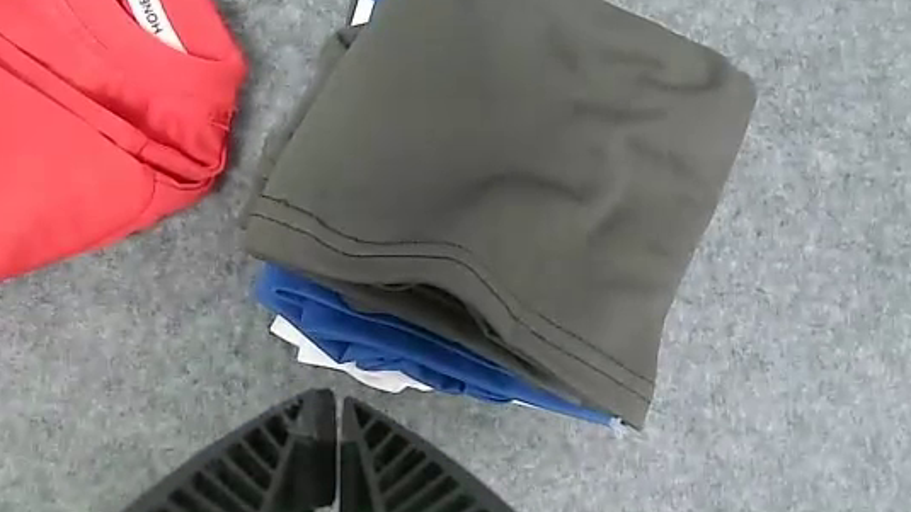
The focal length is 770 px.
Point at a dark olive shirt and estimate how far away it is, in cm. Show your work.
Location: (509, 167)
Edges: (328, 63), (695, 249)
Size in the image = √((695 - 328)² + (249 - 63)²) = 411 px
True size ≈ 15.7 cm
Depth = focal length · true size / size in the image = 770 · 15.7 / 411 = 29.4 cm
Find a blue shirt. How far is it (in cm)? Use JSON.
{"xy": [387, 335], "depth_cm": 26.9}
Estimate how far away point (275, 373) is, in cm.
29.8
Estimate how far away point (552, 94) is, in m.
0.295
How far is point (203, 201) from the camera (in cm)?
29.7
